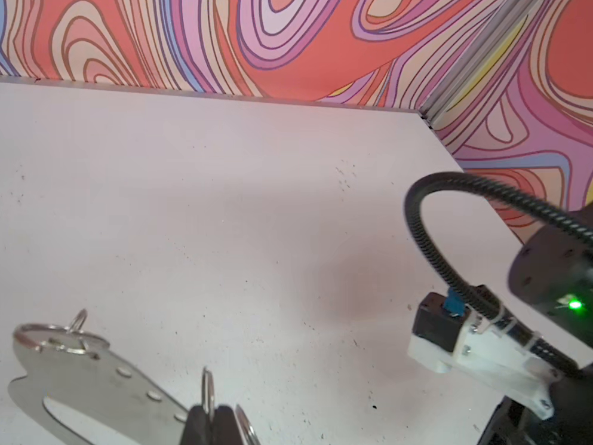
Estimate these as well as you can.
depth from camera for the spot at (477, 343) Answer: 32.4 centimetres
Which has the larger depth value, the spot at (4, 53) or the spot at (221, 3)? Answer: the spot at (221, 3)
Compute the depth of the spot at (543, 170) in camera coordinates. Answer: 83.4 centimetres
